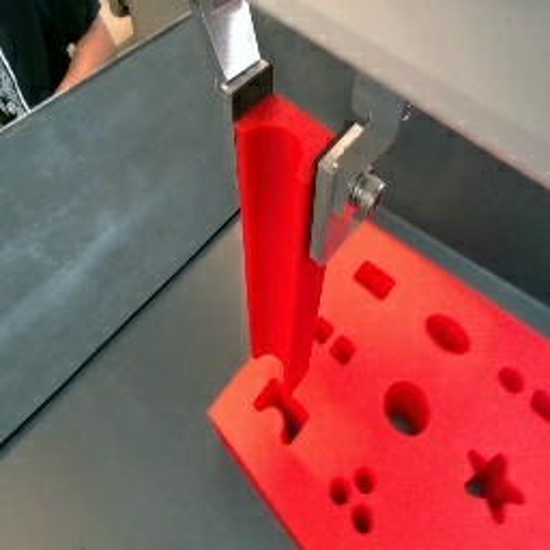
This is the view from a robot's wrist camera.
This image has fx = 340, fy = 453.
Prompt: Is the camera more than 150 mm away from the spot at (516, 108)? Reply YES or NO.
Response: NO

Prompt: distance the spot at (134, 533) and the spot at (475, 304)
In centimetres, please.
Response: 33.5

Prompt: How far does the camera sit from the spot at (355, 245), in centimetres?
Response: 34.9

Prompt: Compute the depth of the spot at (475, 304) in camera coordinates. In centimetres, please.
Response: 30.0

